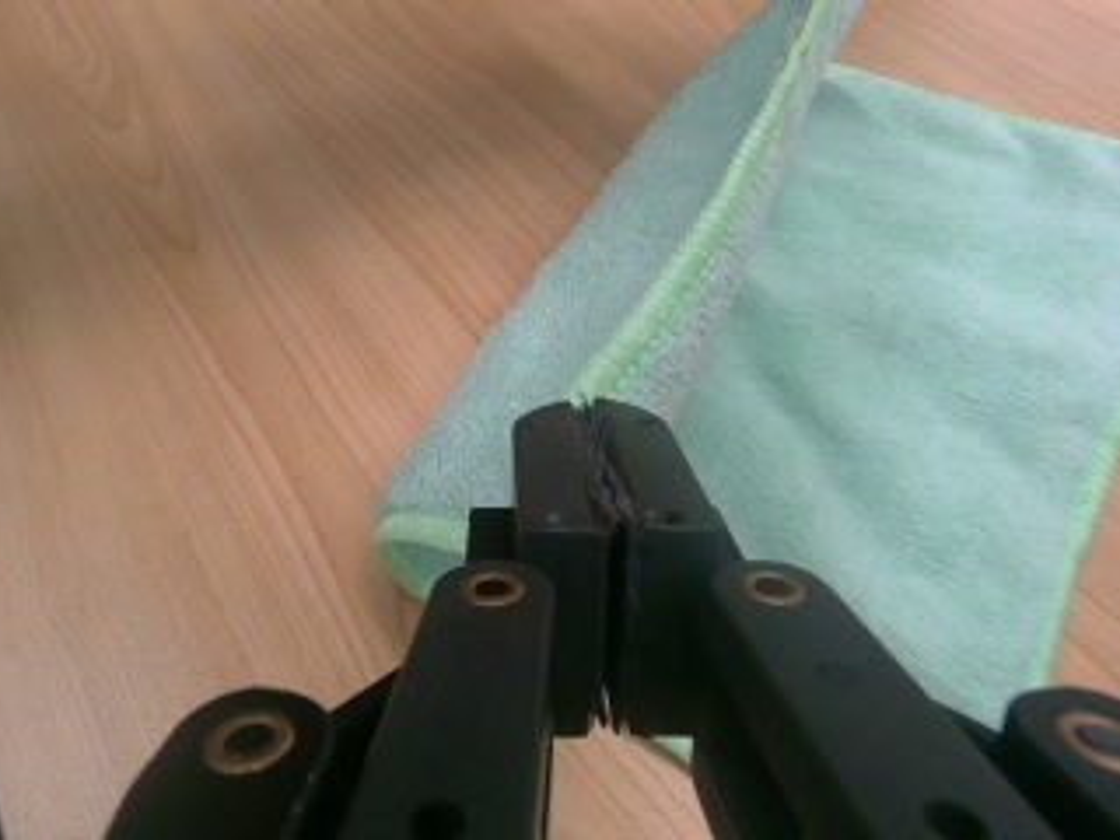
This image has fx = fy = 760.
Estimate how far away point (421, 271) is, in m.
0.243
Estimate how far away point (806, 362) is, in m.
0.218
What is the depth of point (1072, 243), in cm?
23.6
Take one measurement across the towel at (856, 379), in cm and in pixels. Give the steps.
Actual size ≈ 16.1 cm
Edges: (546, 267), (1112, 472)
Apparent size = sqrt((1112 - 546)^2 + (472 - 267)^2) = 602 px
